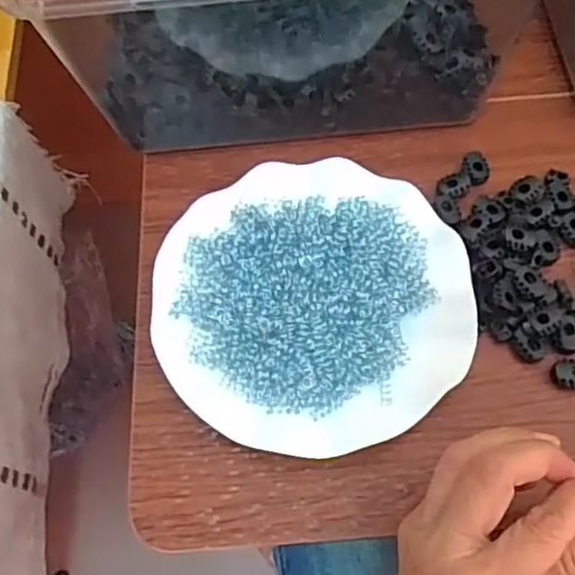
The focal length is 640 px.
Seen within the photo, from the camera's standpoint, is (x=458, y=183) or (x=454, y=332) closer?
(x=454, y=332)

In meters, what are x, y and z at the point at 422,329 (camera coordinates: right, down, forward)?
(0.079, 0.024, 0.371)

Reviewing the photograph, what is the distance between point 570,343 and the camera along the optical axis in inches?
14.62

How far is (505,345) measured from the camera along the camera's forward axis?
381mm

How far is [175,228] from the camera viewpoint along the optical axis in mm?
402

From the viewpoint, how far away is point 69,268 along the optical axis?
2.629ft

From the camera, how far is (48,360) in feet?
1.769

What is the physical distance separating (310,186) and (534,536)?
0.803 feet

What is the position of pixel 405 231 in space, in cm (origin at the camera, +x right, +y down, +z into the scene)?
(7.2, -3.4, 39.2)

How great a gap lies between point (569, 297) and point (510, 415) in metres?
0.082

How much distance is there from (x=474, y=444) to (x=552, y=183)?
21.8 centimetres

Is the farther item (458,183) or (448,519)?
(458,183)

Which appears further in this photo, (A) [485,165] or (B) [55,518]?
(B) [55,518]

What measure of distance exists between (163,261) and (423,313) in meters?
0.158

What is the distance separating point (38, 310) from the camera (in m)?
0.532

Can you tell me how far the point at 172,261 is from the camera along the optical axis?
39.2 cm

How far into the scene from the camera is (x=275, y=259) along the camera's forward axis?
386mm

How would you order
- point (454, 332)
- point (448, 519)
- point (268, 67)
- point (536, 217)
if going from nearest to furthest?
point (448, 519) < point (454, 332) < point (536, 217) < point (268, 67)

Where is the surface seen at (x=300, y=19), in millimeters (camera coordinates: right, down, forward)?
(9, -190, 463)

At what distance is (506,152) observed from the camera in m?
0.440

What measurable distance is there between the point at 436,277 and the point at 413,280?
0.048 feet

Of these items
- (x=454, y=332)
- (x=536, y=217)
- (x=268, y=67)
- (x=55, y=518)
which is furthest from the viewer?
(x=55, y=518)

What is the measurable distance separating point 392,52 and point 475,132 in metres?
0.093
